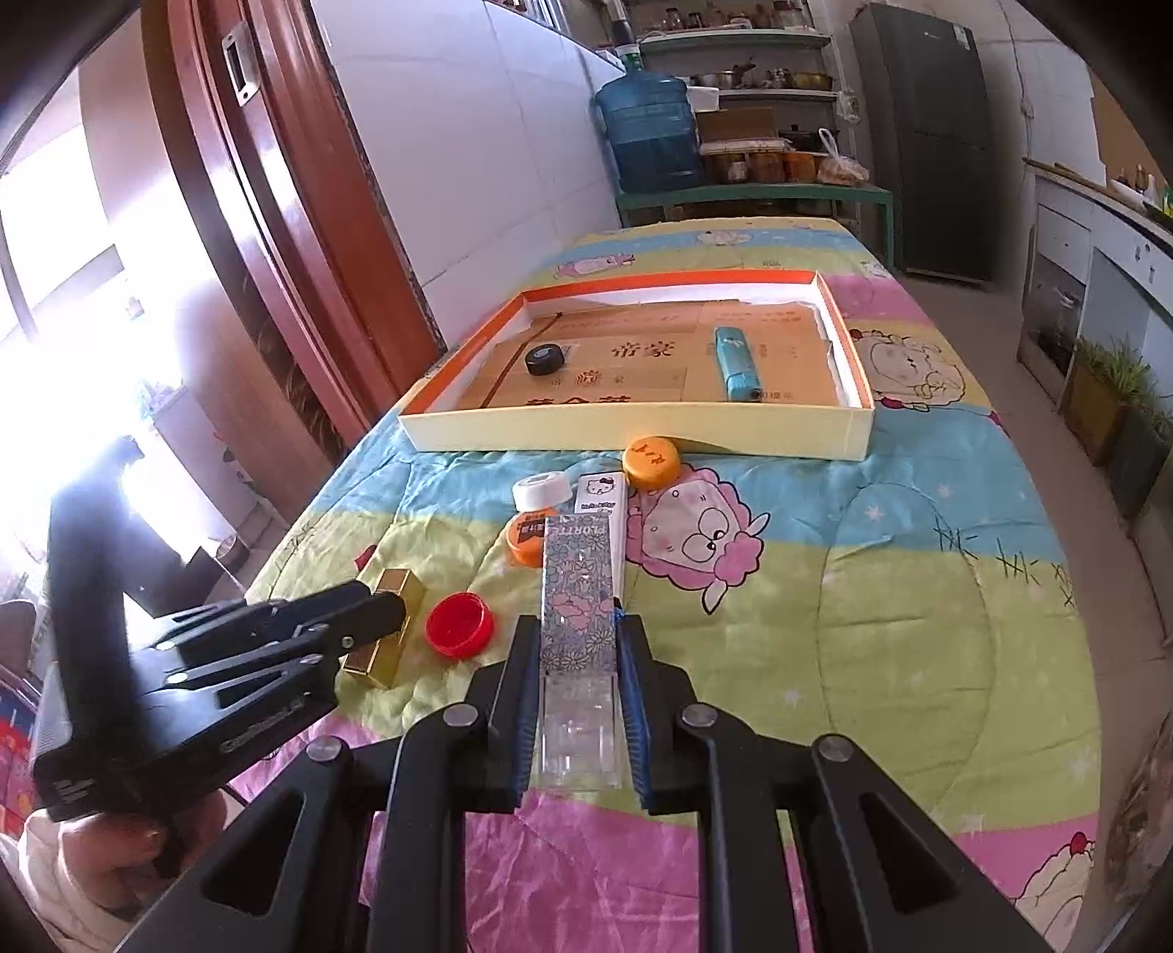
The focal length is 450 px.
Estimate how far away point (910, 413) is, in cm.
22.2
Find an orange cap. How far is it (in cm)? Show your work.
Pixel: (649, 458)
Endpoints: (624, 470), (679, 456)
Size in the image = sqrt((679 - 624)**2 + (470 - 456)**2) = 57 px
Actual size ~ 2.9 cm
Depth = focal length * actual size / size in the image = 450 * 2.9 / 57 = 22.9 cm
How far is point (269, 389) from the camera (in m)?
0.485
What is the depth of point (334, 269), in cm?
32.7
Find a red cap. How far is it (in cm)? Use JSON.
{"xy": [458, 627], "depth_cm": 19.6}
